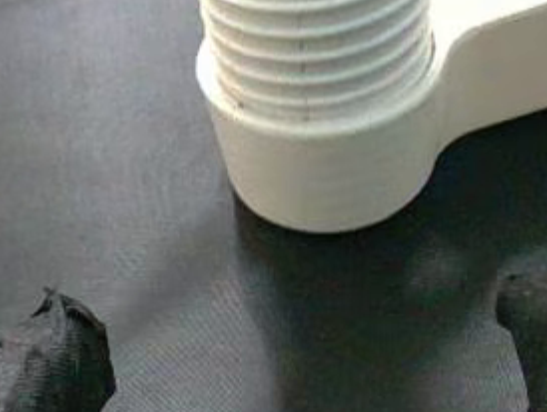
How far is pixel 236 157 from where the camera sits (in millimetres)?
185

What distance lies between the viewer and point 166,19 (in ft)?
0.88

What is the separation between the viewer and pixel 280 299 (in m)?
0.18

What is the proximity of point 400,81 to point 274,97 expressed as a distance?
25 millimetres

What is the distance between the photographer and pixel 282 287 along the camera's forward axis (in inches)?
7.22

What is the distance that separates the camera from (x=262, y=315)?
7.02 inches

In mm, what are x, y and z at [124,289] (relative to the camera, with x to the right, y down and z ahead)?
(-35, 20, 189)

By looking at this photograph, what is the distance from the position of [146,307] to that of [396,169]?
64mm

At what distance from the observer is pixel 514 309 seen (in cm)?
10.2

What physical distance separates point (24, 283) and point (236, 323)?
0.180 feet

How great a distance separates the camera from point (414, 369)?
0.536 ft

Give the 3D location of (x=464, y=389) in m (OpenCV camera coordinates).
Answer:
(0.037, 0.036, 0.159)

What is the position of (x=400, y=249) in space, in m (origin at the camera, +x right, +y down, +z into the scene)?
(0.029, 0.010, 0.186)

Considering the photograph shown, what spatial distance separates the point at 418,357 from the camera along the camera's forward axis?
165 mm

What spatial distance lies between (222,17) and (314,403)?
7.7 centimetres

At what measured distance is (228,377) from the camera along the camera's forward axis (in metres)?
0.17

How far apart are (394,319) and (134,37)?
0.455 feet
